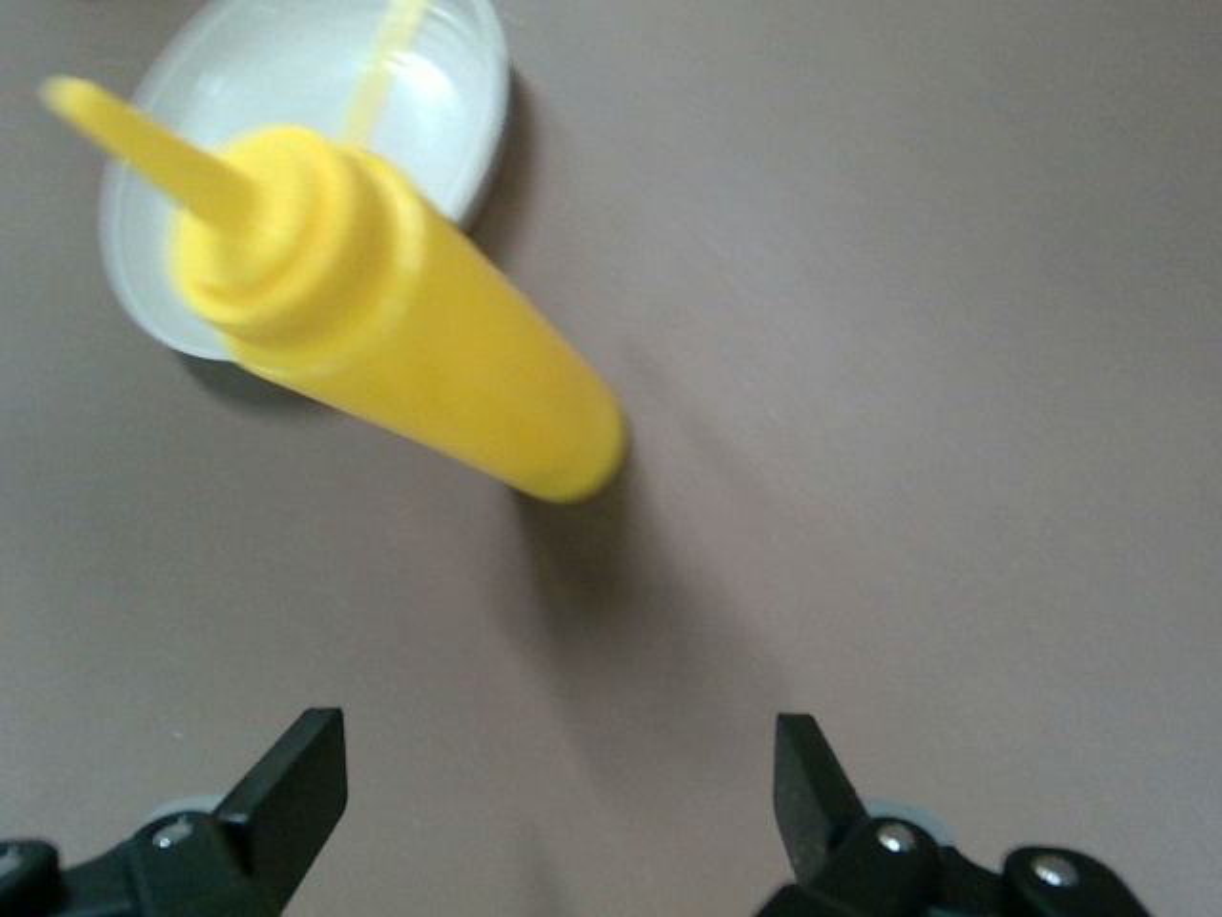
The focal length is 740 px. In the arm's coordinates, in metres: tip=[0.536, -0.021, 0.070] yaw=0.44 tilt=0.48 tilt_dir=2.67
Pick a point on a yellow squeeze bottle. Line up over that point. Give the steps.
Yellow squeeze bottle: pixel (337, 285)
Going straight down, the gripper lands at: (651, 707)
Gap right in the image ≈ -0.016 m
Gap up in the image ≈ 0.077 m
Image right, in the arm's axes = (cos(yaw), sin(yaw)) = (cos(0.44), sin(0.44)) = (0.905, 0.426)
Image up, in the arm's axes = (-sin(yaw), cos(yaw)) = (-0.426, 0.905)
Move = gap right * image right + gap up * image up = -0.016 * (0.905, 0.426) + 0.077 * (-0.426, 0.905) = (-0.047, 0.063) m
Target = tip + move = (0.536, -0.021) + (-0.047, 0.063) = (0.489, 0.042) m
Distance to move = sqrt((-0.047)^2 + 0.063^2) = 0.079 m
Lined up already (within 0.02 m)? 0.079 >= 0.02, so no
